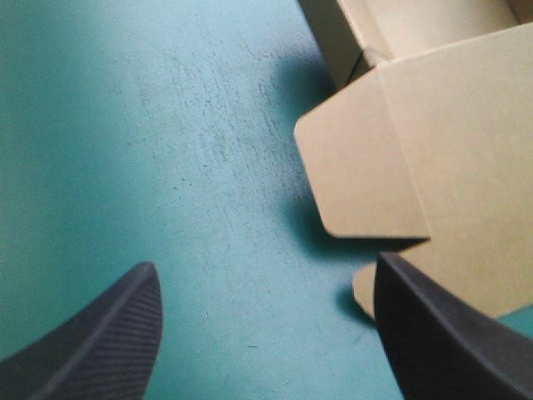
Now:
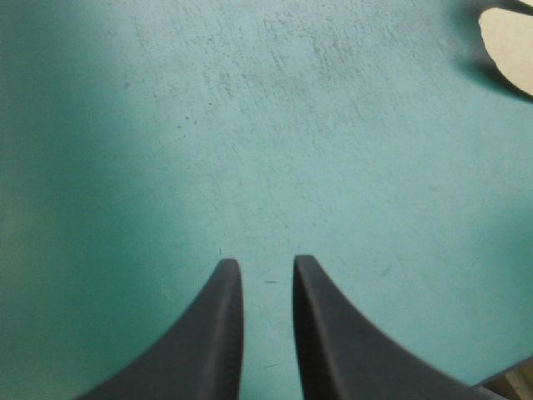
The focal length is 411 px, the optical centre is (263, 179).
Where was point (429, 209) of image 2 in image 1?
hidden
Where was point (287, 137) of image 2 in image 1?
[275, 202]
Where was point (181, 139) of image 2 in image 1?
[176, 201]
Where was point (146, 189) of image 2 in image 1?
[141, 250]
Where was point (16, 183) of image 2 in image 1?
[20, 240]
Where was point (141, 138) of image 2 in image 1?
[139, 199]
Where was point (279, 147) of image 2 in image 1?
[267, 212]
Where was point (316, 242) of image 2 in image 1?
[295, 309]
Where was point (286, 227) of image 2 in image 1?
[269, 292]
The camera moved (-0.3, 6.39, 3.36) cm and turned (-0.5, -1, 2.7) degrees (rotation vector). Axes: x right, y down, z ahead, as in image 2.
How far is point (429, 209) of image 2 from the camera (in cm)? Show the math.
In image 1: hidden, so can't triangulate
Depth by eye ≈ 38.4 cm
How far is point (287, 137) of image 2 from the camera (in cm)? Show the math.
In image 1: (275, 202)
Lens distortion: small
Without the rotation = (275, 202) rotated by (0.5, 1, -2.7) degrees = (283, 198)
Disparity in y = 198 − 137 = 61 px
Pixels from centre = 198 − 179 = 19 px
Depth = (focal length × move down − pixels from centre × move ahead) ÷ disparity = (411 × 6.39 − 19 × 3.36) ÷ 61 = (2626.29 − 63.84) ÷ 61 = 2562.45 ÷ 61 = 42.0 cm
